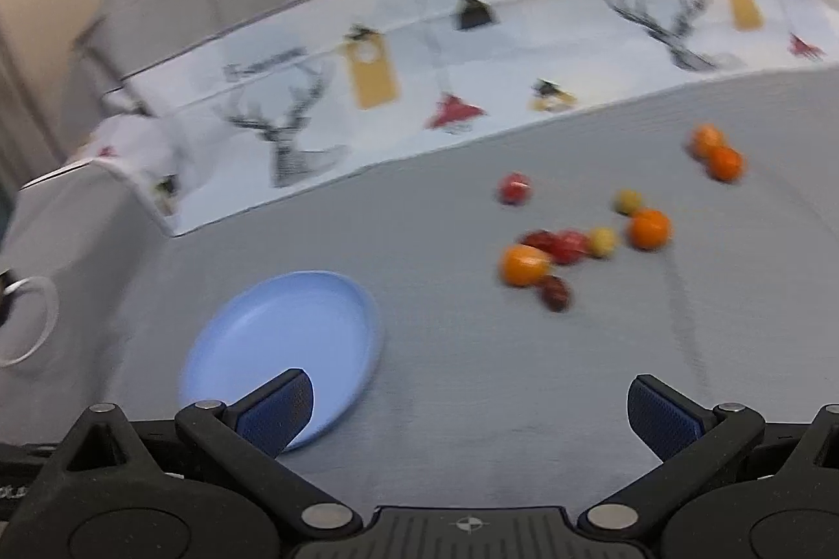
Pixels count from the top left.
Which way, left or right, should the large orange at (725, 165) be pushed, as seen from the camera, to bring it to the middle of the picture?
Left
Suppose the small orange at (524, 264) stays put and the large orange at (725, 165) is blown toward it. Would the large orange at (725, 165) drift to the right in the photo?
No
